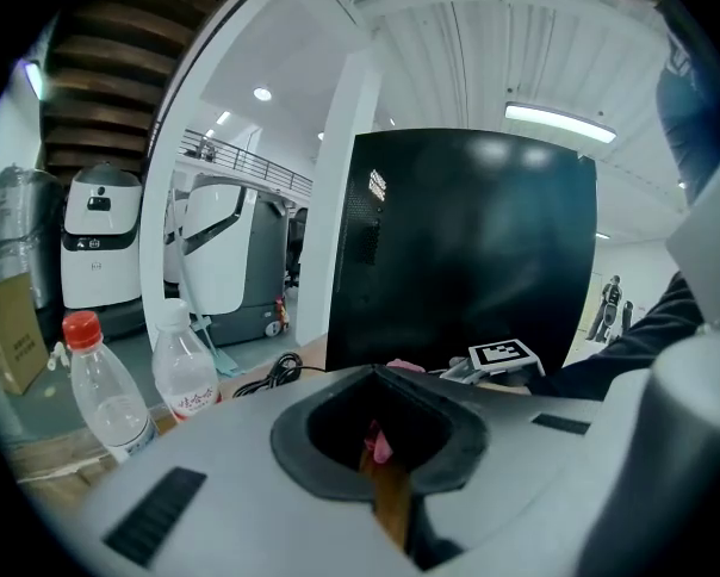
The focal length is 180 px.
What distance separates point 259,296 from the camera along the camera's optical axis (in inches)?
46.48

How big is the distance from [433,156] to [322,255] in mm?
962

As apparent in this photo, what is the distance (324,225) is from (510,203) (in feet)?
3.345

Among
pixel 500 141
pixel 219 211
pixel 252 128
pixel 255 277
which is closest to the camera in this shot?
pixel 500 141

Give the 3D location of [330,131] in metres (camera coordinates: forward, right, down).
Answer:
(0.963, -0.210, -1.047)

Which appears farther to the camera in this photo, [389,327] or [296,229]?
[296,229]

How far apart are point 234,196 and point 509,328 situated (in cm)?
132.8

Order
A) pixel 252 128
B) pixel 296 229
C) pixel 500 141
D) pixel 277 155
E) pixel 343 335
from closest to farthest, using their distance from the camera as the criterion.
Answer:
1. pixel 500 141
2. pixel 343 335
3. pixel 296 229
4. pixel 252 128
5. pixel 277 155

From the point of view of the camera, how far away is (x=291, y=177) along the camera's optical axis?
616.4 cm

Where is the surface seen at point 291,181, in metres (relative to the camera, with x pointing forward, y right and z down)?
(6.232, -2.747, -4.162)

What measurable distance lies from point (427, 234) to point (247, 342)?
1.376m

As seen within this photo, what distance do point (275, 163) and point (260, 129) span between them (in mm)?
1375

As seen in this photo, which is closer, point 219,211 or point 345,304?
point 345,304

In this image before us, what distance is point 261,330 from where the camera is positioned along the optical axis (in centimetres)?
124.4

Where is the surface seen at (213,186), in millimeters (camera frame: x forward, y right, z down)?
(795, -853, -572)

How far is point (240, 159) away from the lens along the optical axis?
4644 millimetres

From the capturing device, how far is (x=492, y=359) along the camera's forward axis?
153 mm

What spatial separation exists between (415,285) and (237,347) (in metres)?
1.298

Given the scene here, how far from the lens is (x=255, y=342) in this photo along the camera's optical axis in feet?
3.946

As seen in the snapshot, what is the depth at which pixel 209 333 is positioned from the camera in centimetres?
94.2

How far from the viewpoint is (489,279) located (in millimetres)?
203

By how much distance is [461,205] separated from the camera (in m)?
0.202

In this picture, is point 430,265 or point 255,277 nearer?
point 430,265
